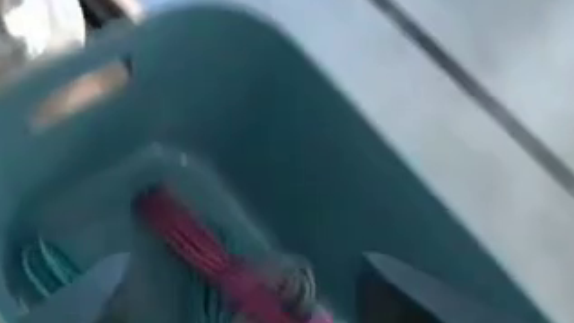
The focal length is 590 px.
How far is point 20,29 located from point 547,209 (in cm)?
170.8

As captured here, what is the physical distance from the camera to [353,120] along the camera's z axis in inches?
11.70

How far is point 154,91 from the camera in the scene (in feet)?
1.03

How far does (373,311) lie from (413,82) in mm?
1753

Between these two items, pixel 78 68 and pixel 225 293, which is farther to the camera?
pixel 225 293

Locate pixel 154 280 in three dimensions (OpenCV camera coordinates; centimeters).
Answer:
(-7.8, 6.9, 33.5)

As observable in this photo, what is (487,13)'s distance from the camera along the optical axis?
2080 millimetres

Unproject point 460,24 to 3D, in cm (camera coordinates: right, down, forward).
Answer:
(54.9, -44.0, 200.3)

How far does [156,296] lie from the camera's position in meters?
0.33

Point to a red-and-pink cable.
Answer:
(243, 293)

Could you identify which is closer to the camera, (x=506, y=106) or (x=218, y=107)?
(x=218, y=107)

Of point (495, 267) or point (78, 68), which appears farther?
point (495, 267)

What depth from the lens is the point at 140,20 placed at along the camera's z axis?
10.39 inches

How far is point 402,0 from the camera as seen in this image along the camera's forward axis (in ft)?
6.39

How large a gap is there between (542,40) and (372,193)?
202.9 centimetres

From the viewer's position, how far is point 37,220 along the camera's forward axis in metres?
0.32

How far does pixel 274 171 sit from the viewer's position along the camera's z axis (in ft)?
1.14

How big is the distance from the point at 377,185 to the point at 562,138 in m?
1.81
